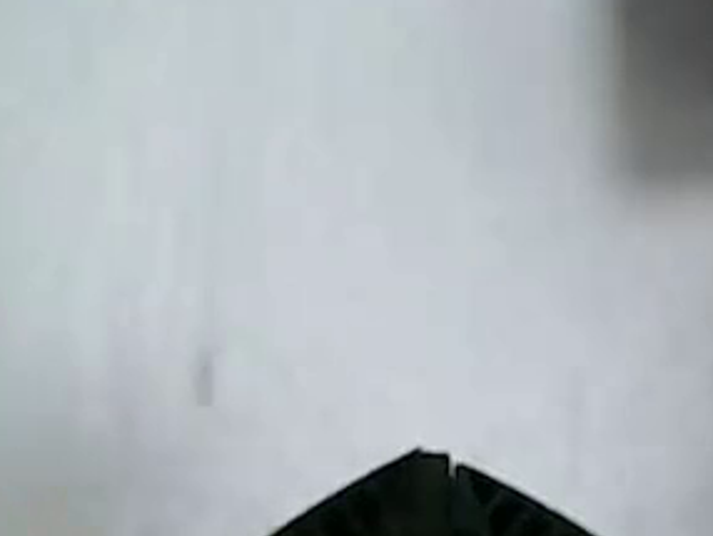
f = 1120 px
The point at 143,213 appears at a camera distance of 0.29m.
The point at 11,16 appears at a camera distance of 0.32m.
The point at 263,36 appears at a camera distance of 0.30m.
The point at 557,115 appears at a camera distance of 0.28m.
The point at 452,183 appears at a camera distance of 0.27m.
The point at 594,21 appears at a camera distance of 0.28m.
